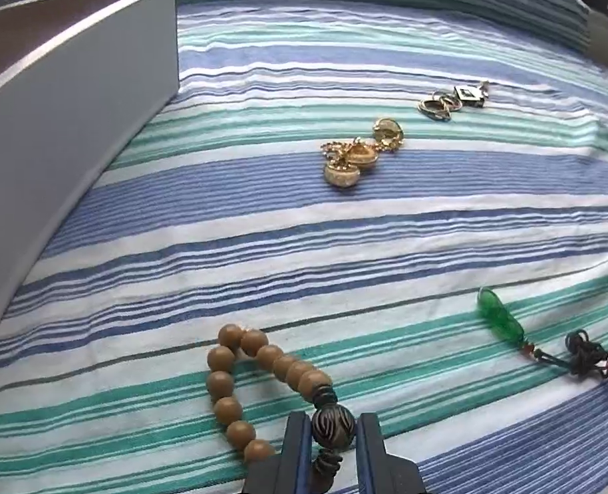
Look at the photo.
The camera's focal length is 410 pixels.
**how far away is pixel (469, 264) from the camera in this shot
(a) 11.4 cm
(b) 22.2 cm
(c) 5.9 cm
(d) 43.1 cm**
b

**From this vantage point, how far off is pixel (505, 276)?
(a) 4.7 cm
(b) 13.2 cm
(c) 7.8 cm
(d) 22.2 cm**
d

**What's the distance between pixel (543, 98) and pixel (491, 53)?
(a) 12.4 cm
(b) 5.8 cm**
a

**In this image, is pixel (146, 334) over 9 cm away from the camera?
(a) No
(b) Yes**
b

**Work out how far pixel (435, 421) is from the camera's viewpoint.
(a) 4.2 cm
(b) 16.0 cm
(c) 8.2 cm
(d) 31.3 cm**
b

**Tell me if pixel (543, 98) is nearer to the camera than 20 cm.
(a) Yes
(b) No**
b

